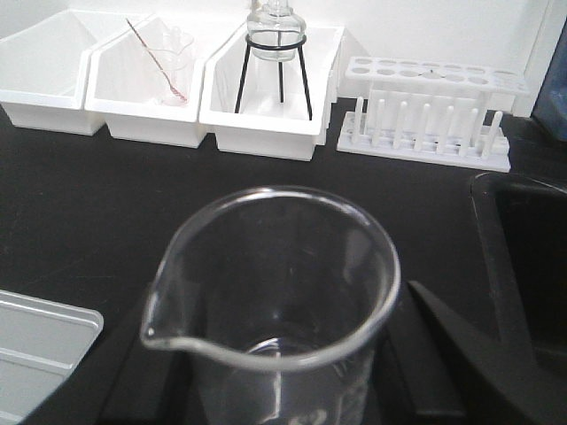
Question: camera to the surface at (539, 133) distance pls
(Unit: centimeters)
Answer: 63.3 centimeters

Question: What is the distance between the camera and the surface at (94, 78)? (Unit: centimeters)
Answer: 57.4 centimeters

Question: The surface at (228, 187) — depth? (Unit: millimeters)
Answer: 532 millimeters

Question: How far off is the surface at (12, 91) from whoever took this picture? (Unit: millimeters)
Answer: 590 millimeters

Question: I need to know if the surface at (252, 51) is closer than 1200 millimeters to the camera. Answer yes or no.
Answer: Yes

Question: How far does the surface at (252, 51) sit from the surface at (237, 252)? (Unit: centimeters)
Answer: 50.2 centimeters

